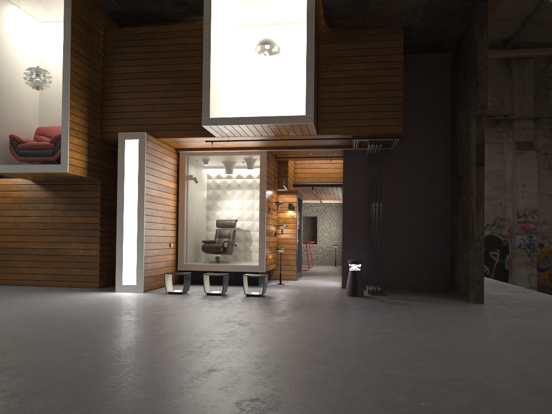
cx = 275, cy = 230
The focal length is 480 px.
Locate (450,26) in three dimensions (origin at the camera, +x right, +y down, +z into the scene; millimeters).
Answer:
(3257, -3823, 8917)

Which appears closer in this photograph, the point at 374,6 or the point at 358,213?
the point at 374,6

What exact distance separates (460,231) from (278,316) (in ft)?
15.0

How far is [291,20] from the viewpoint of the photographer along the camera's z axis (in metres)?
10.00

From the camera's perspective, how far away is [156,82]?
967 cm

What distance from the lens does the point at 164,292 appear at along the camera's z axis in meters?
9.14

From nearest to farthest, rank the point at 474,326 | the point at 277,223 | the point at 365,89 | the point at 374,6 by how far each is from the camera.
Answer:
the point at 474,326, the point at 374,6, the point at 365,89, the point at 277,223

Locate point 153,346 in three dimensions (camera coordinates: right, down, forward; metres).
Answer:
(-1.19, 1.12, 4.65)

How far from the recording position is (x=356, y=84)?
29.8 feet

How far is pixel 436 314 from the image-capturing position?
6.93 metres

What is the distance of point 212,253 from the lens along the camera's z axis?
1174cm

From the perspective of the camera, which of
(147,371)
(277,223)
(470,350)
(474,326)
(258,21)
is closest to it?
(147,371)

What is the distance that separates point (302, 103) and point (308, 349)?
6.61 metres

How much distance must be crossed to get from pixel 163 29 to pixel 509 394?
29.8 feet

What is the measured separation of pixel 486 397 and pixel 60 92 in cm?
988

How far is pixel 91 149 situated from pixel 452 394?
27.3 feet

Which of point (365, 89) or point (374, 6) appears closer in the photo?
point (374, 6)

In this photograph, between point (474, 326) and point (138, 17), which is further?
point (138, 17)

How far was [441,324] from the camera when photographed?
6084 millimetres

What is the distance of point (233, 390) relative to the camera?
3.34 m

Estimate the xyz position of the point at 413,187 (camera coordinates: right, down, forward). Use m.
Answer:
(2.94, -0.93, 10.23)

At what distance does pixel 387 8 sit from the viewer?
8281 millimetres

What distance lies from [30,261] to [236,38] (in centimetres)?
644
